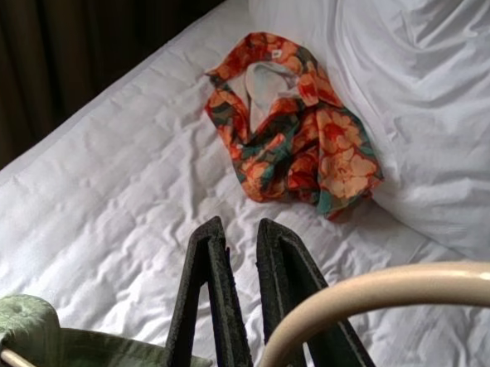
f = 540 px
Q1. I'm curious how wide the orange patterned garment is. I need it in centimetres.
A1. 22 cm

